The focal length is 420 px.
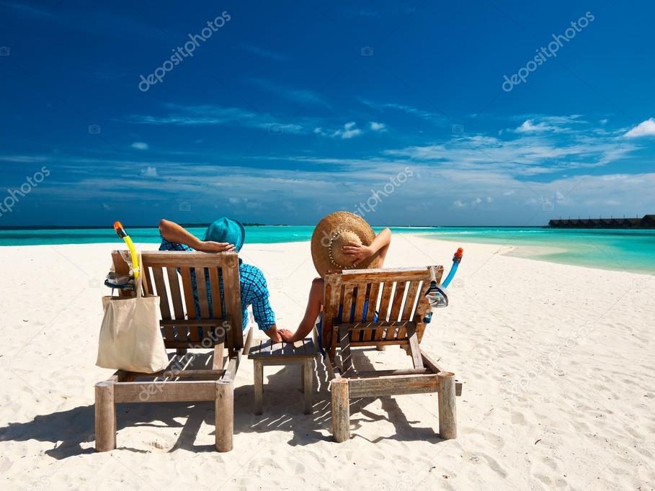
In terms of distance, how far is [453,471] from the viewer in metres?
2.68

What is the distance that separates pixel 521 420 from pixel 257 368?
2178mm

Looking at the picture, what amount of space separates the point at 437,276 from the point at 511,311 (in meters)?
4.74

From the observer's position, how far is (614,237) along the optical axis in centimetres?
4470

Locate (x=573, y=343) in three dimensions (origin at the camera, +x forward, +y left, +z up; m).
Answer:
(5.47, -3.23, -1.28)

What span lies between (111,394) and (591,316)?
23.4ft

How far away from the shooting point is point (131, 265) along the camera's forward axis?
2.92 metres

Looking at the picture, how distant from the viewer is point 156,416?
3.44m

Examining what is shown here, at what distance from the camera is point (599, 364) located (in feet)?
15.2

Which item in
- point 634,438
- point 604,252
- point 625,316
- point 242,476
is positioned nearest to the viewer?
point 242,476

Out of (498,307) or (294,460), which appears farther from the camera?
(498,307)

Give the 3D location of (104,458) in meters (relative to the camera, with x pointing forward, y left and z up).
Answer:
(2.78, 1.48, -1.42)

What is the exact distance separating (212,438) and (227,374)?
1.71 ft

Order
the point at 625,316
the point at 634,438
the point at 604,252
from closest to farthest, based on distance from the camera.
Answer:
the point at 634,438, the point at 625,316, the point at 604,252

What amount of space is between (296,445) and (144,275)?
167cm

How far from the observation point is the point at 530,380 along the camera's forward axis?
419 cm

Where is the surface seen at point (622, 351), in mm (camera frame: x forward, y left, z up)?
(5103, -3621, -1305)

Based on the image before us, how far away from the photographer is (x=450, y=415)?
3.09 meters

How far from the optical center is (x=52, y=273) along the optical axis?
10.4m

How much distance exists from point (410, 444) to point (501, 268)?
11.3 meters

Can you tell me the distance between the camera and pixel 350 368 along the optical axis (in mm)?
3568

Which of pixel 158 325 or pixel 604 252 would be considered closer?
pixel 158 325

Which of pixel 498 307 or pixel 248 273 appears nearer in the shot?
pixel 248 273
